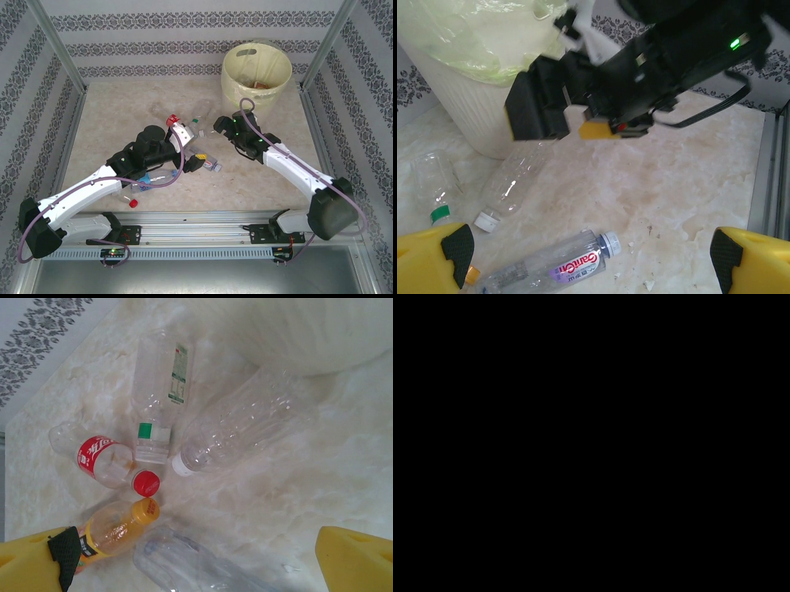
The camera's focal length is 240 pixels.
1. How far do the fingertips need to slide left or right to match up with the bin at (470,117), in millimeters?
left 189
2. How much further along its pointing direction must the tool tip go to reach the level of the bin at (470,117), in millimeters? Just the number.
291
